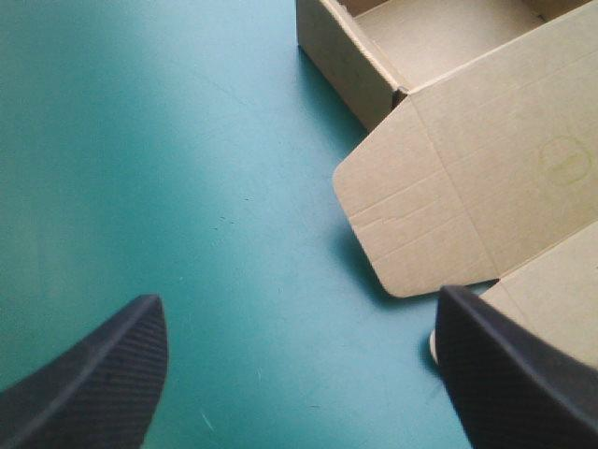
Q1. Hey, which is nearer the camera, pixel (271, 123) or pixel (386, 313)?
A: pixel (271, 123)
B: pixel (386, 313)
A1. B: pixel (386, 313)

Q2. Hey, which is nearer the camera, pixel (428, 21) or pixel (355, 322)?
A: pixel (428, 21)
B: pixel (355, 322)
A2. B: pixel (355, 322)

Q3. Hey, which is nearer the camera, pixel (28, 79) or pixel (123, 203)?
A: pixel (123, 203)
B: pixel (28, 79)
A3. A: pixel (123, 203)

